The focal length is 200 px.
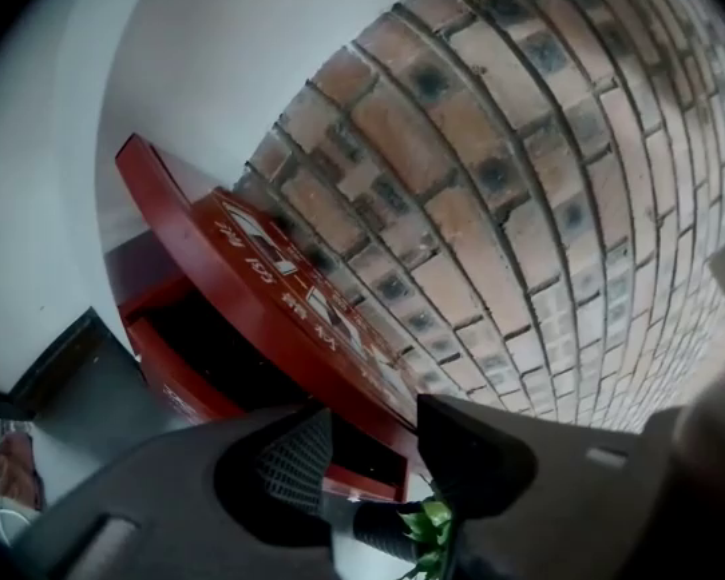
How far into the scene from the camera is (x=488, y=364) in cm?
30.6

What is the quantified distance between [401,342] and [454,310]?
106mm

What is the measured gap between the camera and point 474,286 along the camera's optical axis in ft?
0.783

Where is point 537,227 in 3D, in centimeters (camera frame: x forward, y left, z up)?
(17.6, -19.6, 7.4)

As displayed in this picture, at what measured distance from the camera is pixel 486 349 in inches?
11.41

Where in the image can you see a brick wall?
(551,166)

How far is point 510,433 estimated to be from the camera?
0.040 meters

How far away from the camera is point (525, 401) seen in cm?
34.7

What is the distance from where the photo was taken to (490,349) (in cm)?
28.8

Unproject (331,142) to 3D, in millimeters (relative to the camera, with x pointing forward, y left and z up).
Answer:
(190, 36, 159)

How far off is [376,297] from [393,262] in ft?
0.201

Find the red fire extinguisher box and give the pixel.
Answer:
(183, 345)

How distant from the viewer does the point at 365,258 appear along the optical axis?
10.13 inches

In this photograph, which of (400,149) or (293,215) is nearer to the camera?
(400,149)

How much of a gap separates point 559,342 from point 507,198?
27.0 cm

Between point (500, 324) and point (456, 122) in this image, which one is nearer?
point (456, 122)

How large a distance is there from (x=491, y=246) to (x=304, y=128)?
0.820 ft

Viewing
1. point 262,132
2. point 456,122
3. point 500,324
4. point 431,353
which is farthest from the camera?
point 431,353

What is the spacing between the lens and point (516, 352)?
276mm
